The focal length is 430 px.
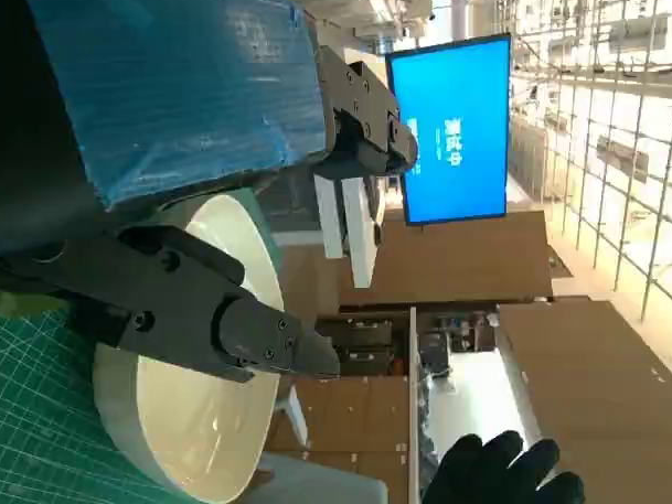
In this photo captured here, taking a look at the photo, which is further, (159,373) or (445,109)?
(445,109)

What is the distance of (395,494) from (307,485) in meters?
1.053

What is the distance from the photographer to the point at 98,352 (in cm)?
26.8

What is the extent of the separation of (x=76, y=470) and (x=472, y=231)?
3569mm

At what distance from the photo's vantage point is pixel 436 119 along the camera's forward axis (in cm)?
129.3

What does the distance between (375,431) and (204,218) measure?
2019mm

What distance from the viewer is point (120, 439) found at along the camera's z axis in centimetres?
26.4

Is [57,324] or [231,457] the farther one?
[231,457]

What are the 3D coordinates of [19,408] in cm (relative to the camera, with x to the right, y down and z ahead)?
(-16.4, 8.1, 22.1)

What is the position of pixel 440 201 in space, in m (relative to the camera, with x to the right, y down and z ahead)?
(0.341, -0.165, 1.407)

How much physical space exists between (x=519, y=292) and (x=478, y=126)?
258.1 centimetres

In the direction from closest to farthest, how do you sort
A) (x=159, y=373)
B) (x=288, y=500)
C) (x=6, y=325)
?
(x=6, y=325)
(x=159, y=373)
(x=288, y=500)

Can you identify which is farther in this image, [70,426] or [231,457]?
[231,457]

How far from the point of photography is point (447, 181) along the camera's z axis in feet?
4.501

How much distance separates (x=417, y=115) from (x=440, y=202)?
288mm

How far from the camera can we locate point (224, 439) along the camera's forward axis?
0.394 meters

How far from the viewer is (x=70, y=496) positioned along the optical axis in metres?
0.247

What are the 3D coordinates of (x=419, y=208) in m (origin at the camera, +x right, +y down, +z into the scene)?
(0.278, -0.142, 1.435)

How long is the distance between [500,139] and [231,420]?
1.159 meters

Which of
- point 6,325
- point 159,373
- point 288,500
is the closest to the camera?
point 6,325

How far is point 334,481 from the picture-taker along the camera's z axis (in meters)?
1.002

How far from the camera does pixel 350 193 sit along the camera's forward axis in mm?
1469

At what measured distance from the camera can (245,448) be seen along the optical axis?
39.4 cm
